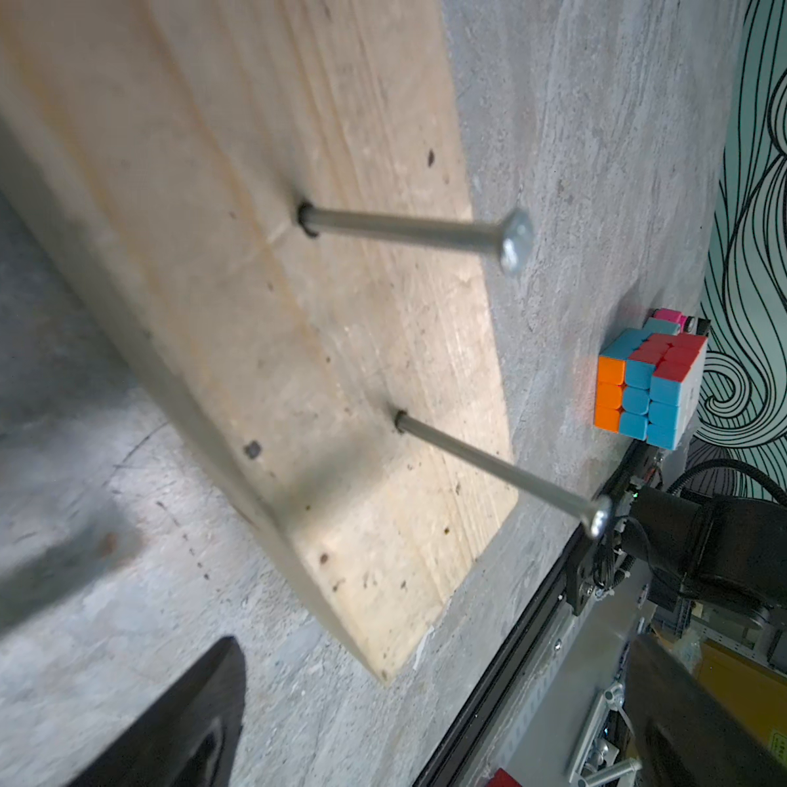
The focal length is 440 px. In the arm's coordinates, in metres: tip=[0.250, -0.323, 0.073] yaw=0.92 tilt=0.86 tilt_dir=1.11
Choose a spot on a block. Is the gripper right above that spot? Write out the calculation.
Block: pixel (636, 400)
Where the gripper would land: (360, 595)
Error right in the image ~ 0.245 m
Error up in the image ~ -0.017 m (measured parallel to the ground, though from here the point appears above the landing spot)
Image right, in the arm's axes = (cos(yaw), sin(yaw)) = (cos(0.92), sin(0.92)) = (0.606, 0.796)
Image up, in the arm's axes = (-sin(yaw), cos(yaw)) = (-0.796, 0.606)
Move = error right * image right + error up * image up = 0.245 * (0.606, 0.796) + (-0.017) * (-0.796, 0.606) = (0.162, 0.185) m
Target = tip + move = (0.250, -0.323) + (0.162, 0.185) = (0.412, -0.138) m
Length of the move = sqrt(0.162**2 + 0.185**2) = 0.246 m
Lined up (within 0.02 m)? 0.246 >= 0.02, so no
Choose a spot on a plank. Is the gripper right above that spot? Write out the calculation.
Plank: pixel (155, 124)
Where the gripper would land: (360, 595)
Error right in the image ~ -0.029 m
Error up in the image ~ 0.093 m
Image right, in the arm's axes = (cos(yaw), sin(yaw)) = (cos(0.92), sin(0.92)) = (0.606, 0.796)
Image up, in the arm's axes = (-sin(yaw), cos(yaw)) = (-0.796, 0.606)
Move = error right * image right + error up * image up = -0.029 * (0.606, 0.796) + 0.093 * (-0.796, 0.606) = (-0.092, 0.033) m
Target = tip + move = (0.250, -0.323) + (-0.092, 0.033) = (0.158, -0.290) m
Length of the move = sqrt((-0.092)**2 + 0.033**2) = 0.098 m
Lined up (within 0.02 m)? 0.098 >= 0.02, so no
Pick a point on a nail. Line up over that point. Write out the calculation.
Nail: pixel (505, 239)
Where the gripper would land: (360, 595)
Error right in the image ~ -0.009 m (measured parallel to the ground, though from here the point appears right of the landing spot)
Error up in the image ~ 0.078 m
Image right, in the arm's axes = (cos(yaw), sin(yaw)) = (cos(0.92), sin(0.92)) = (0.606, 0.796)
Image up, in the arm's axes = (-sin(yaw), cos(yaw)) = (-0.796, 0.606)
Move = error right * image right + error up * image up = -0.009 * (0.606, 0.796) + 0.078 * (-0.796, 0.606) = (-0.068, 0.040) m
Target = tip + move = (0.250, -0.323) + (-0.068, 0.040) = (0.182, -0.283) m
Length of the move = sqrt((-0.068)**2 + 0.040**2) = 0.079 m
Lined up before the move (within 0.02 m)? 0.079 >= 0.02, so no
